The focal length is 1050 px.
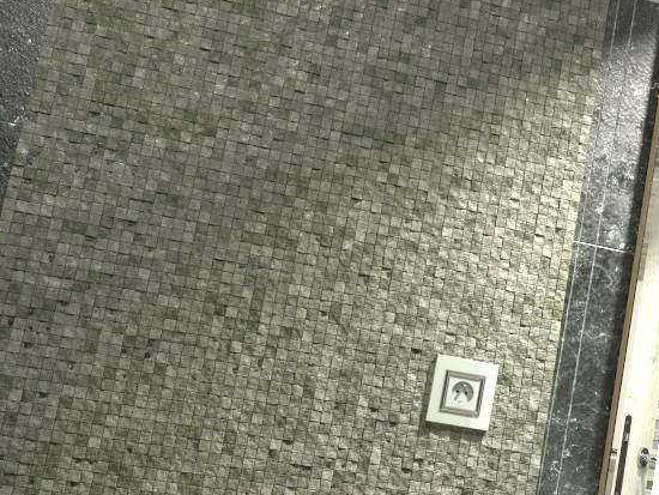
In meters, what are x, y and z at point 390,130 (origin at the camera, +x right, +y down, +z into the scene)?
(0.12, -0.23, 2.07)

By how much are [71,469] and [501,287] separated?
84cm

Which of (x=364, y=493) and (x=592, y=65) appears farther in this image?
(x=592, y=65)

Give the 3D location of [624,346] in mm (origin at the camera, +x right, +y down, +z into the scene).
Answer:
(578, 198, 2007)

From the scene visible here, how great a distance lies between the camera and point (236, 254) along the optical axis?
79.7 inches

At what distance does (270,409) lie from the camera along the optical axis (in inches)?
78.4

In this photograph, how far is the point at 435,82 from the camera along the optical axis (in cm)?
209

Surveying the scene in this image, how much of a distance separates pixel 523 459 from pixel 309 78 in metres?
0.85

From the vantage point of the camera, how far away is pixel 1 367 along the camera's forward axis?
1979 mm

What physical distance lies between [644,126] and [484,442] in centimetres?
73

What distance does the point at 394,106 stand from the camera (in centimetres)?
208

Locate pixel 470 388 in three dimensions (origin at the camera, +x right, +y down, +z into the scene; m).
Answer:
(0.27, 0.27, 2.01)

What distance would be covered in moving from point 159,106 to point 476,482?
0.92m

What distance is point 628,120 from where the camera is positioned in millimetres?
2103

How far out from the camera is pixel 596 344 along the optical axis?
2.04 metres

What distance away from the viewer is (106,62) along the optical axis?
81.1 inches

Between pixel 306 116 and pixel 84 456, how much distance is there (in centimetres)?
73

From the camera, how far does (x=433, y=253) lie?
6.71 ft

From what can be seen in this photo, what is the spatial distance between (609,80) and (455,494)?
894 millimetres
